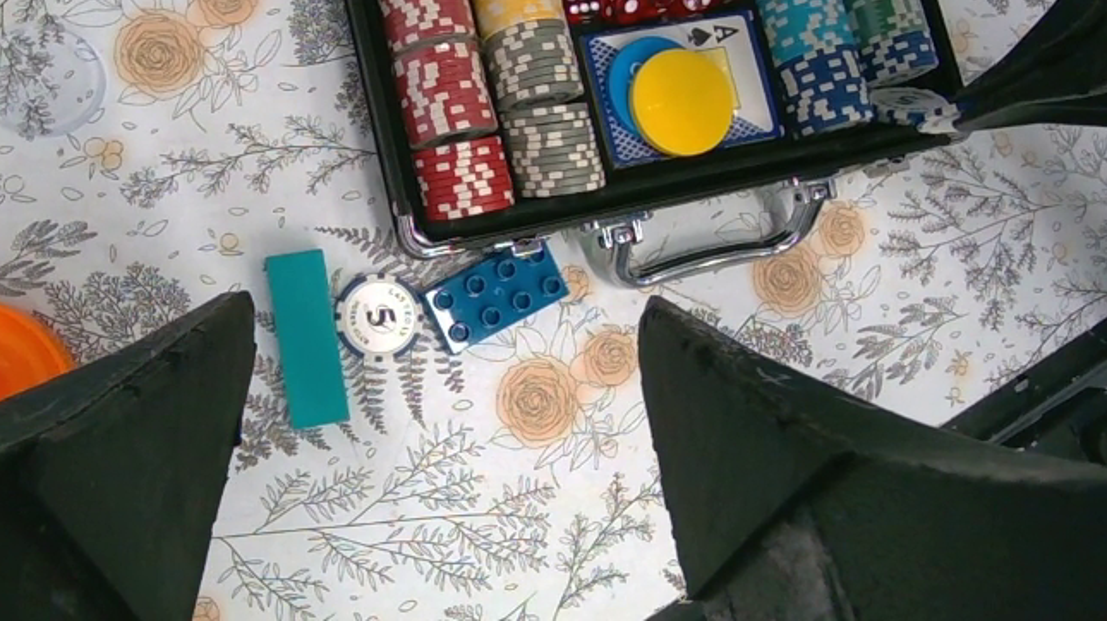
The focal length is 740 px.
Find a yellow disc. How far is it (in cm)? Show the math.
Location: (682, 98)
Edges: (682, 50), (682, 155)
Size in pixels = 155 − 50 = 105 px
Physical size ≈ 4.9 cm
Distance from the camera = focal length × physical size ÷ size in pixels = 740 × 4.9 ÷ 105 = 34.5 cm
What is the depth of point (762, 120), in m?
0.356
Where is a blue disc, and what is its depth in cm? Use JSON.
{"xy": [647, 47], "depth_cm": 34.3}
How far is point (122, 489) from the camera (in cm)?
8.9
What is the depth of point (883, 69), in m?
0.359
